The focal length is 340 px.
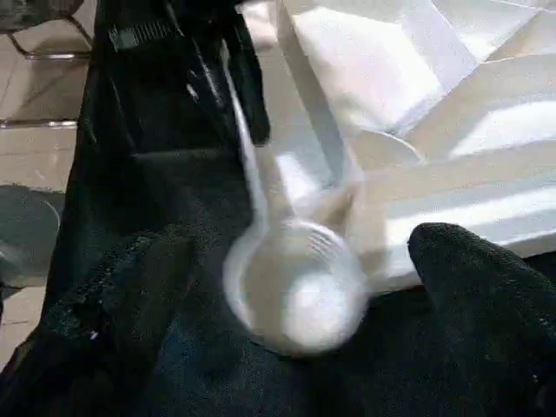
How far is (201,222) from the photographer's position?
18.3 centimetres

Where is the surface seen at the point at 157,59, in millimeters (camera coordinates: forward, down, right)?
(247, -112, -88)

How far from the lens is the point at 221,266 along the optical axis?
0.563ft

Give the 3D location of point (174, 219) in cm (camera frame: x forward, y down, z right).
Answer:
(18.3, 0.4, -5.6)

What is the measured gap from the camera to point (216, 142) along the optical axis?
8.39 inches

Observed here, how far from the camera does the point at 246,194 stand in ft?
0.638

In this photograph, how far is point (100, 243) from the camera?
0.564 ft

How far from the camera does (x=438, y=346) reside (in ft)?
0.515

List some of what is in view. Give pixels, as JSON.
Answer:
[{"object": "white spoon", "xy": [294, 294]}]

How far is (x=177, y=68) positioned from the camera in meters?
0.243

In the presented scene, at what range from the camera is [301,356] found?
151 millimetres
